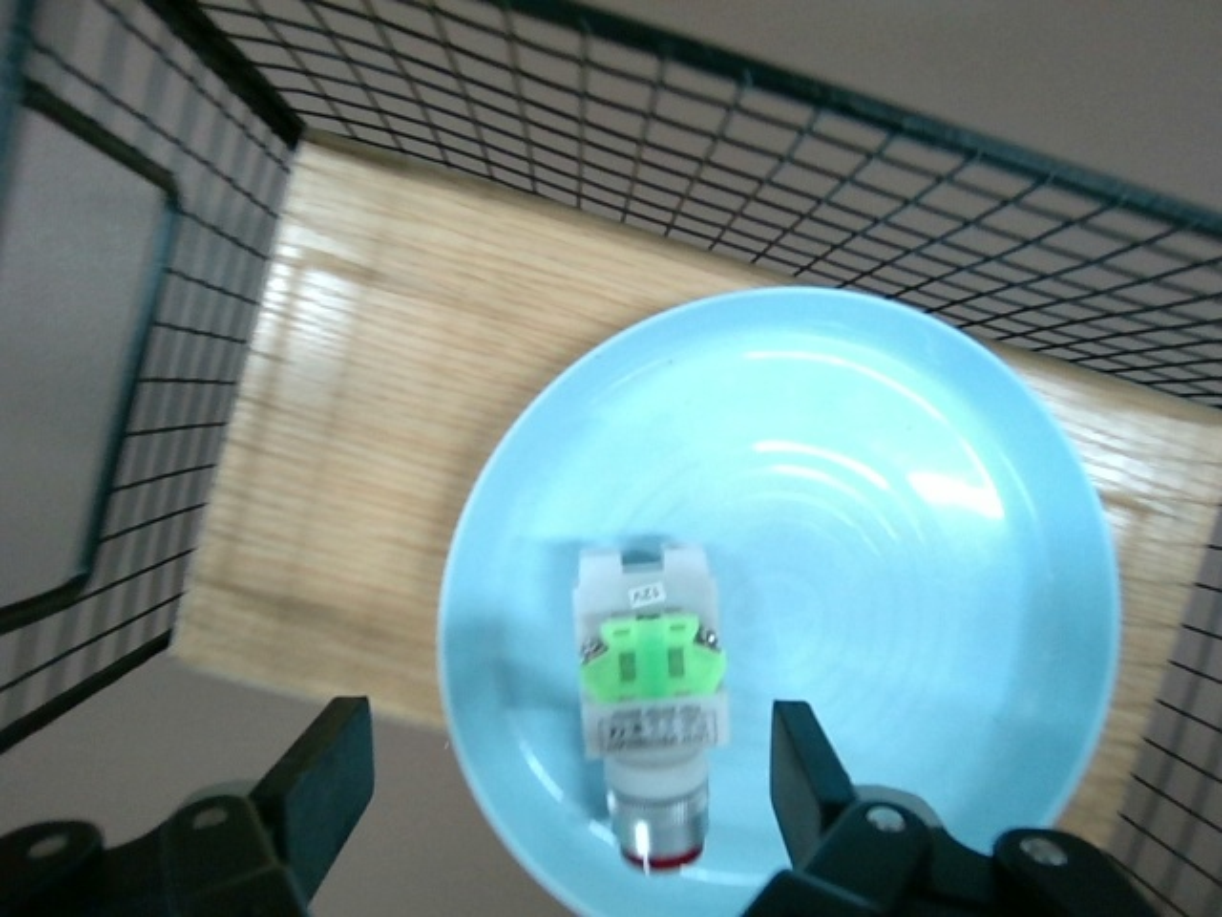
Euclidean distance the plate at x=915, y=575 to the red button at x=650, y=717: 8.8 cm
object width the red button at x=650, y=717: 3.6 cm
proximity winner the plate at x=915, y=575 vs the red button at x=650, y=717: the red button
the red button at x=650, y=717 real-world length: 8.6 cm
